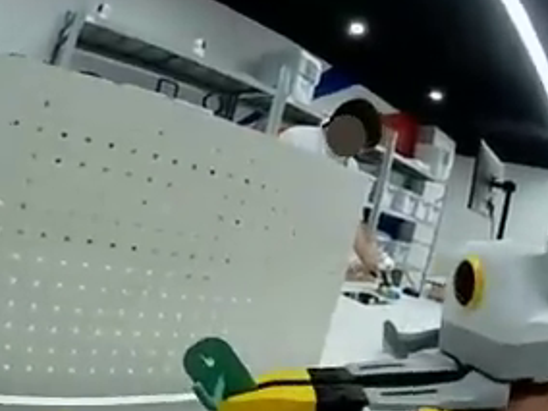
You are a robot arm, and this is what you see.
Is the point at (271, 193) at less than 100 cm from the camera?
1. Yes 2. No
1
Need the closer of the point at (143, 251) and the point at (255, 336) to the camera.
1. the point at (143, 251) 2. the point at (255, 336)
1
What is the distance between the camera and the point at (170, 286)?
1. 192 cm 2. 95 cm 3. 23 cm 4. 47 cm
4
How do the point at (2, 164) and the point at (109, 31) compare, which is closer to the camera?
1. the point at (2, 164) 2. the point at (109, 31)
1
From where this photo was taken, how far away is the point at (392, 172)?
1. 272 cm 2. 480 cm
2
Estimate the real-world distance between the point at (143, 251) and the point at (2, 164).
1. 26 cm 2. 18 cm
2
